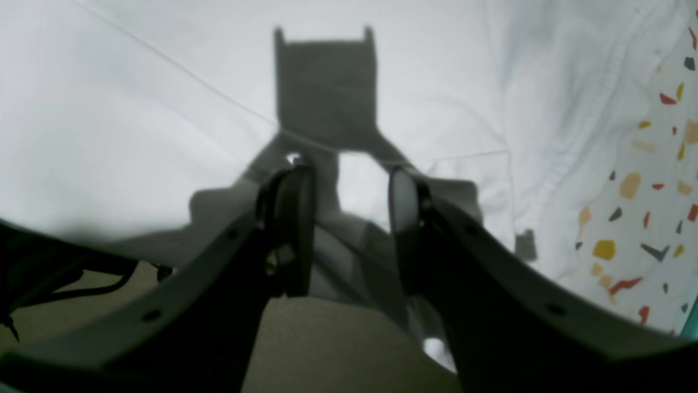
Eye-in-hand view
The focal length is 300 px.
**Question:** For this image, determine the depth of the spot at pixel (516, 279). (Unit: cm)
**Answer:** 6.1 cm

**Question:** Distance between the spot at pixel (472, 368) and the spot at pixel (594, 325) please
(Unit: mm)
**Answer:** 35 mm

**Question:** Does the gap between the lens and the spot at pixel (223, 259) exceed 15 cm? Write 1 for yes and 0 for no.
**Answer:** 0

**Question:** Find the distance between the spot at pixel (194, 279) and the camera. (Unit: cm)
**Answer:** 6.5 cm

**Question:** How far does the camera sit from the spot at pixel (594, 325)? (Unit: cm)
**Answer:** 4.9 cm

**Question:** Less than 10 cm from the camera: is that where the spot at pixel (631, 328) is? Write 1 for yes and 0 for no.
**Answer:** 1

